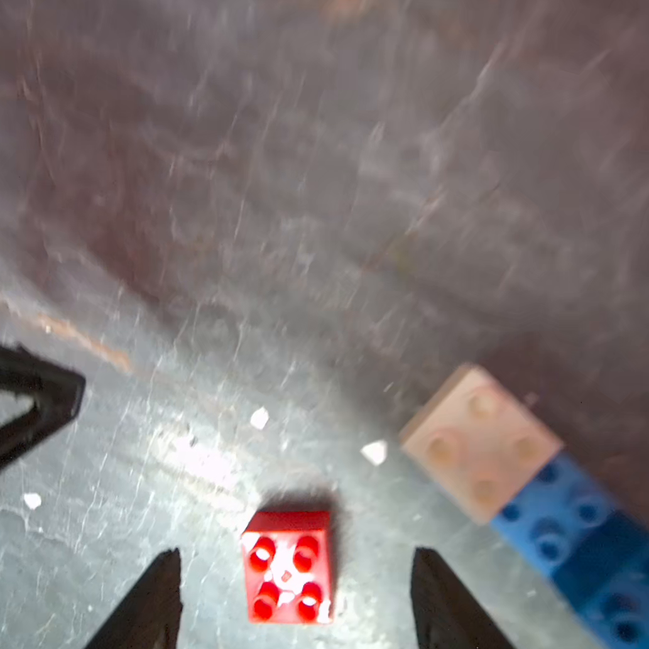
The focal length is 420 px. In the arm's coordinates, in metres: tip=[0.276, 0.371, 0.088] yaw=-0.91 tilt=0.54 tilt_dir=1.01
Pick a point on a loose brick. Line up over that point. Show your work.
Loose brick: pixel (288, 565)
Spot straight below the gripper: (331, 480)
Error right in the picture ≈ -0.013 m
Error up in the picture ≈ -0.024 m
Picture right, in the arm's axes = (cos(yaw), sin(yaw)) = (cos(-0.91), sin(-0.91)) = (0.614, -0.790)
Picture up, in the arm's axes = (-sin(yaw), cos(yaw)) = (0.790, 0.614)
Move = error right × picture right + error up × picture up = -0.013 × (0.614, -0.790) + (-0.024) × (0.790, 0.614) = (-0.027, -0.004) m
New position = tip + move = (0.276, 0.371) + (-0.027, -0.004) = (0.249, 0.367) m
Length of the move = √((-0.027)² + (-0.004)²) = 0.027 m
Lined up before the move (within 0.02 m)? 0.027 ≥ 0.02, so no
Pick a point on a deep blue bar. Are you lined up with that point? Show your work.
Deep blue bar: pixel (621, 569)
Spot straight below the gripper: (331, 480)
Error right in the picture ≈ 0.086 m
Error up in the picture ≈ -0.008 m
Picture right, in the arm's axes = (cos(yaw), sin(yaw)) = (cos(-0.91), sin(-0.91)) = (0.614, -0.790)
Picture up, in the arm's axes = (-sin(yaw), cos(yaw)) = (0.790, 0.614)
Move = error right × picture right + error up × picture up = 0.086 × (0.614, -0.790) + (-0.008) × (0.790, 0.614) = (0.046, -0.073) m
New position = tip + move = (0.276, 0.371) + (0.046, -0.073) = (0.322, 0.298) m
Length of the move = √(0.046² + (-0.073)²) = 0.086 m
Lined up (within 0.02 m)? 0.086 ≥ 0.02, so no
